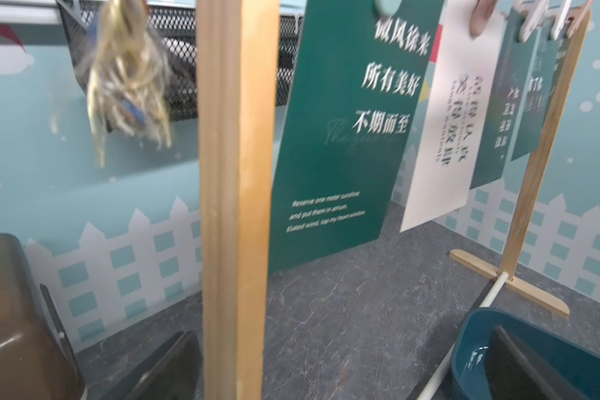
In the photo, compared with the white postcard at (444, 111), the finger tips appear lower.
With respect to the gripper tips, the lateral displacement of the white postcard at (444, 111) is 7.5 cm to the right.
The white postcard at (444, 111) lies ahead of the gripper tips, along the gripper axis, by 15.6 cm.
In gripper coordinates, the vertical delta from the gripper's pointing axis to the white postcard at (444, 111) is 2.5 cm up.
